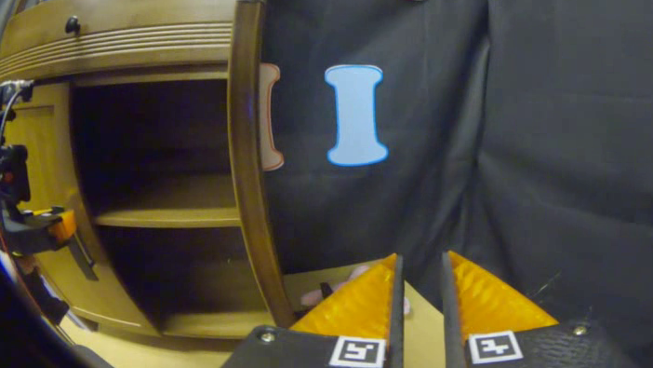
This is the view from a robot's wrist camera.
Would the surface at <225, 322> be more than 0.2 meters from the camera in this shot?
yes
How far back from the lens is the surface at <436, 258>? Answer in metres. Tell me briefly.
1.071 meters or so.
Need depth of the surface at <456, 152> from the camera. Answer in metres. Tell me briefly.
The depth is 0.940 meters.
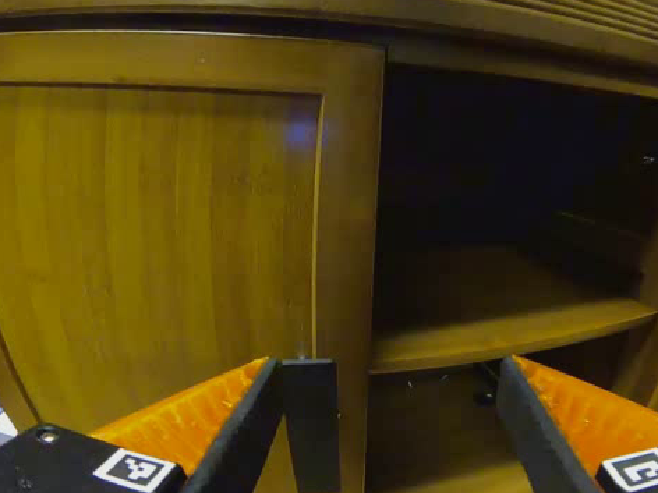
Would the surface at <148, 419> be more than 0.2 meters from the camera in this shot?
no
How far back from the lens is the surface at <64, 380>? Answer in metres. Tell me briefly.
0.253 meters or so.
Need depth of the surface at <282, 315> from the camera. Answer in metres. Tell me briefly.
The depth is 0.256 meters.
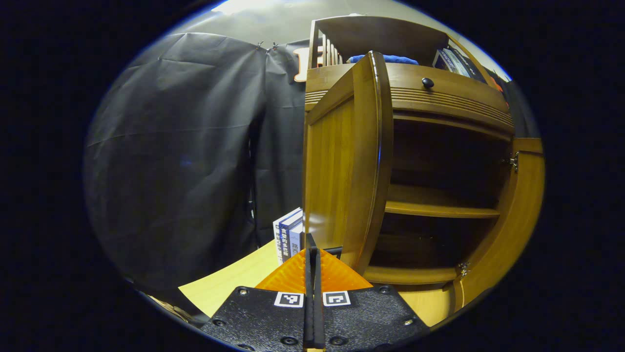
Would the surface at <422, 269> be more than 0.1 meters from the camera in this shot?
yes
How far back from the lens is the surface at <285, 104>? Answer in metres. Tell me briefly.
0.713 meters or so.
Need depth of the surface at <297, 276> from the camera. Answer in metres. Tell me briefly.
The depth is 0.086 meters.
